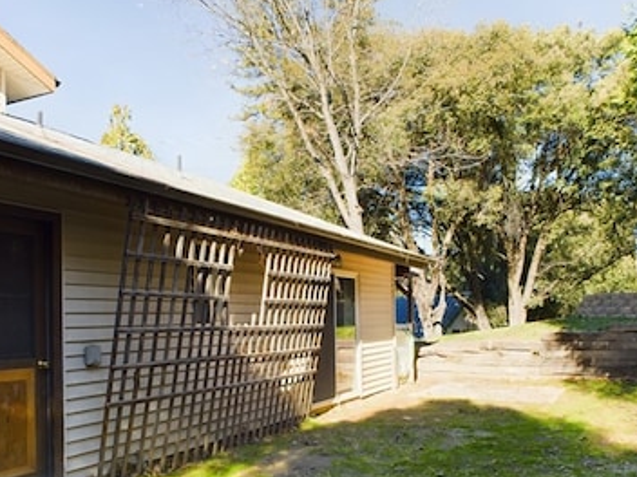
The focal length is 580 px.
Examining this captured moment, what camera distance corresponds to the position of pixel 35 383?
176 inches

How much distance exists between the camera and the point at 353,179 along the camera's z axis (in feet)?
52.3

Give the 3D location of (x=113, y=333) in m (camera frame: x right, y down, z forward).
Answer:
(-1.81, 0.84, 5.00)

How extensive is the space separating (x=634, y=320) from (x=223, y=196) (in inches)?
418

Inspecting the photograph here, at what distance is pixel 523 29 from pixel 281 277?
13390 mm

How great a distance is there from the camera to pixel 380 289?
10.4 meters

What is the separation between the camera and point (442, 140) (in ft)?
56.4

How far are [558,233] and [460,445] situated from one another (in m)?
13.8

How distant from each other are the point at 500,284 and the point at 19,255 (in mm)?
20307

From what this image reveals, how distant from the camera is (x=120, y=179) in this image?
4497 mm

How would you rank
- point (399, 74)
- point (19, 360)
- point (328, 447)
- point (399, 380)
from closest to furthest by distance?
1. point (19, 360)
2. point (328, 447)
3. point (399, 380)
4. point (399, 74)

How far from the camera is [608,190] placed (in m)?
17.8

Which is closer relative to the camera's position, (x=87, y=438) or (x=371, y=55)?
(x=87, y=438)

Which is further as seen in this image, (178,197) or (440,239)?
(440,239)

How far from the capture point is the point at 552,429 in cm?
694

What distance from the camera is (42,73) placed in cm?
879

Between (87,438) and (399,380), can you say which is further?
(399,380)

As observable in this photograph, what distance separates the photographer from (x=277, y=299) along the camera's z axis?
671 cm

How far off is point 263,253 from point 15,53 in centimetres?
487

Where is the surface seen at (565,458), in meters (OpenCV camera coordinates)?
(2.45, 2.19, 5.63)

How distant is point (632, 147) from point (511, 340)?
8128mm

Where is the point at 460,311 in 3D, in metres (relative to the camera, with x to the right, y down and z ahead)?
(6.43, 3.40, 26.35)

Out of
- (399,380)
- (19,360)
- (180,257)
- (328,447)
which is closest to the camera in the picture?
(19,360)
